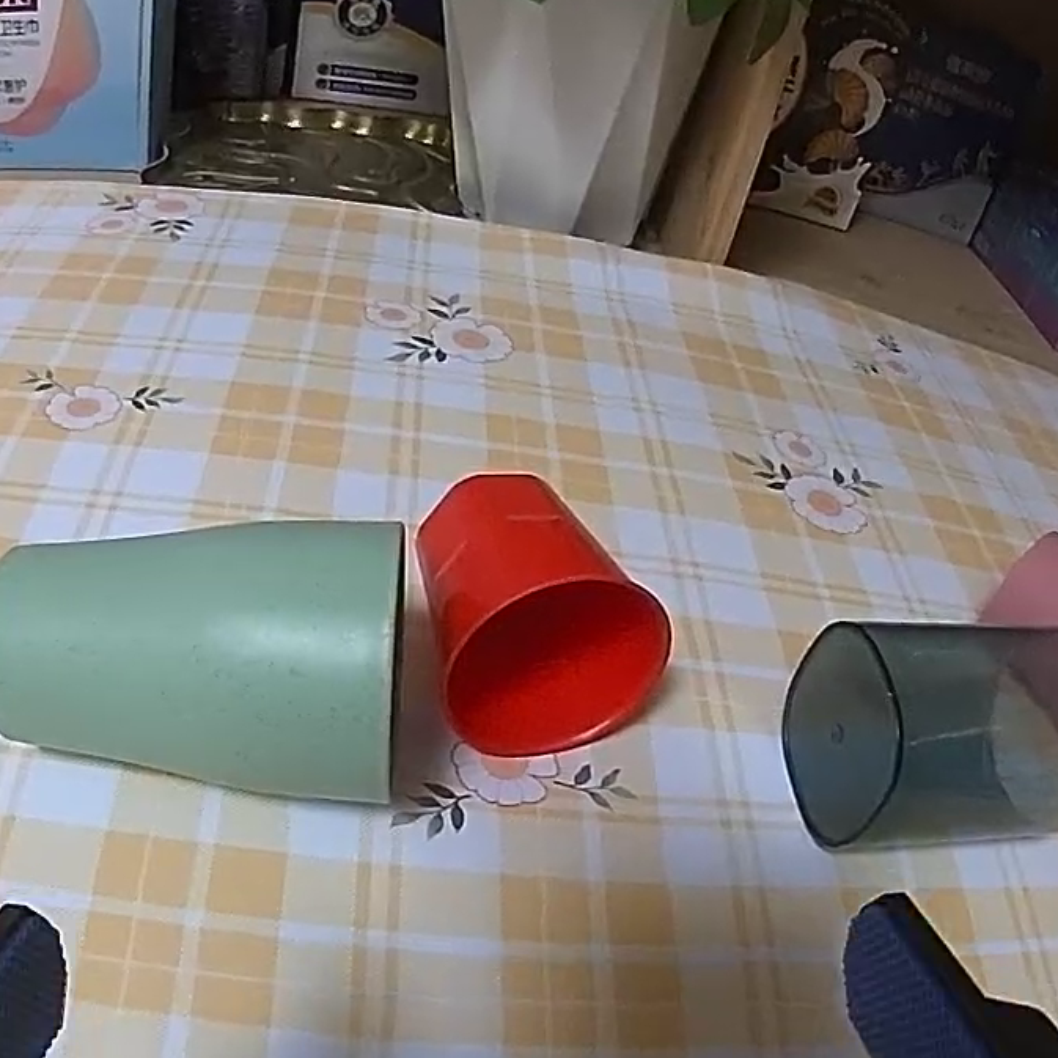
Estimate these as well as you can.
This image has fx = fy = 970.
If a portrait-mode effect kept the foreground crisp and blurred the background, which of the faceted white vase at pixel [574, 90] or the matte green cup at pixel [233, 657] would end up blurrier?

the faceted white vase

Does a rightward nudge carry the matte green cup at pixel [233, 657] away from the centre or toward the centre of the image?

toward the centre

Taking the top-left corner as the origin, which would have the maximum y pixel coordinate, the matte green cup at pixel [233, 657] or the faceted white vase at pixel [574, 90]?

the matte green cup

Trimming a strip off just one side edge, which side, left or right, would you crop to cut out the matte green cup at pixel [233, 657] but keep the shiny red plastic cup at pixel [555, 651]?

left

